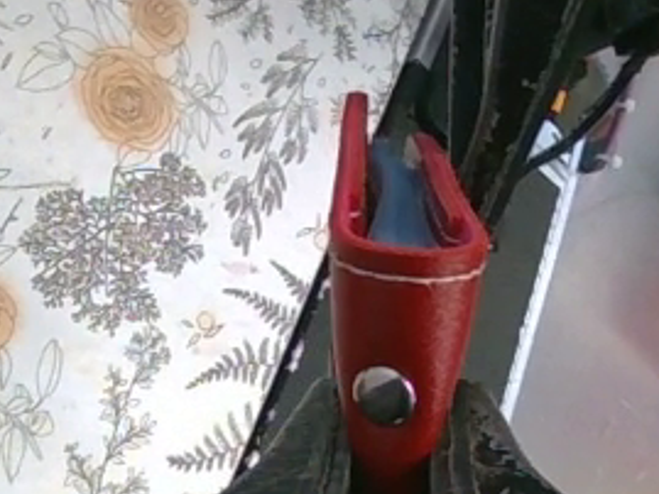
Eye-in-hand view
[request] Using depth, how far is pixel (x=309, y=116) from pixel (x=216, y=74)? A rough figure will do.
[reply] Looks like 50 millimetres.
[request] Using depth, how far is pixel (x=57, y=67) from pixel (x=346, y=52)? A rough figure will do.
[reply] Looks like 151 millimetres.
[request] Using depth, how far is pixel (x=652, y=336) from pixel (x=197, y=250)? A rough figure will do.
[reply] Looks like 318 millimetres.
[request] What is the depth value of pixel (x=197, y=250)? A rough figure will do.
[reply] It's 421 millimetres away.
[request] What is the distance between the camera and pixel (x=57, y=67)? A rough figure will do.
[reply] Estimated at 399 millimetres.
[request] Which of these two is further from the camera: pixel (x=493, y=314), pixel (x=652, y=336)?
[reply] Pixel (x=652, y=336) is the more distant one.
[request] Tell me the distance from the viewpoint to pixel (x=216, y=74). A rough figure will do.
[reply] It's 446 millimetres away.
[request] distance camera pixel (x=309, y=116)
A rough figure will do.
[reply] It's roughly 476 millimetres from the lens.
